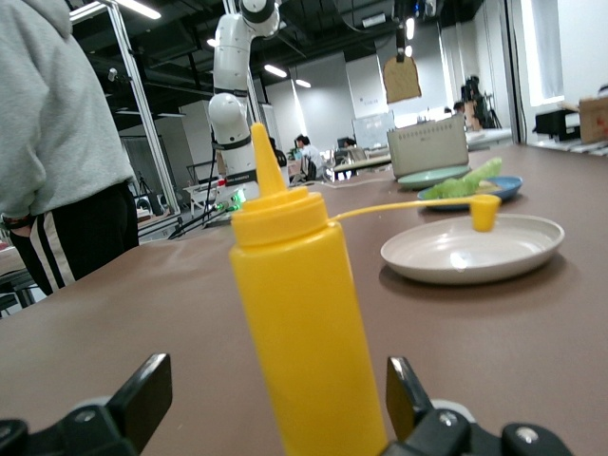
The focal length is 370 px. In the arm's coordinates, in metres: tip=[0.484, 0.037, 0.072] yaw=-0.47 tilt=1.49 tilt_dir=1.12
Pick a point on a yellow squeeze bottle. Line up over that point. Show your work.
Yellow squeeze bottle: at (304, 313)
Going straight down, the gripper lands: below the picture
Error right in the picture ≈ 0.017 m
Error up in the picture ≈ -0.023 m, ignoring height (the point only appears above the landing spot because of the viewpoint)
Picture right, in the arm's axes = (cos(yaw), sin(yaw)) = (cos(-0.47), sin(-0.47)) = (0.892, -0.453)
Picture up, in the arm's axes = (-sin(yaw), cos(yaw)) = (0.453, 0.892)
Move = error right × picture right + error up × picture up = 0.017 × (0.892, -0.453) + (-0.023) × (0.453, 0.892) = (0.005, -0.028) m
Goal = tip + move = (0.484, 0.037) + (0.005, -0.028) = (0.489, 0.009) m
Distance to move = √(0.005² + (-0.028)²) = 0.028 m
Lined up to begin with (within 0.02 m)? 0.028 ≥ 0.02, so no
